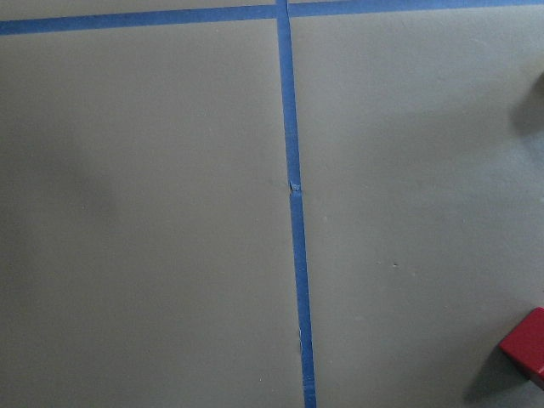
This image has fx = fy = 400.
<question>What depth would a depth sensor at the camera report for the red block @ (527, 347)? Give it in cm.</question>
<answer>Looks like 31.6 centimeters.</answer>
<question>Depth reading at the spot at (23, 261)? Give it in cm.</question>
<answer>It's about 30.3 centimeters away.</answer>
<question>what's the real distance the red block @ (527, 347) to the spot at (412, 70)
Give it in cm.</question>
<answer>23.9 centimeters or so.</answer>
